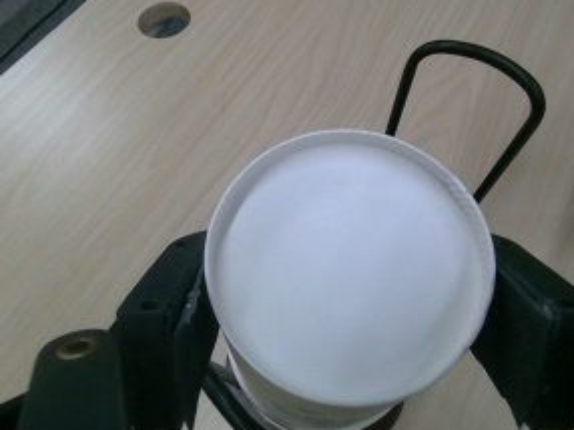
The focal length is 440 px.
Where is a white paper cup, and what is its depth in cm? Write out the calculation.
Position in the image: (352, 256)
Edge pixels: (229, 345), (467, 191)
Span in the image = sqrt((467 - 229)^2 + (345 - 191)^2) = 283 px
Real span: about 5.4 cm
Distance from the camera = focal length * real span / span in the image = 440 * 5.4 / 283 = 8.4 cm
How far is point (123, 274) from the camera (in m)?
0.294
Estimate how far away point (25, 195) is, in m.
0.322
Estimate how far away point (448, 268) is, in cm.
8.1
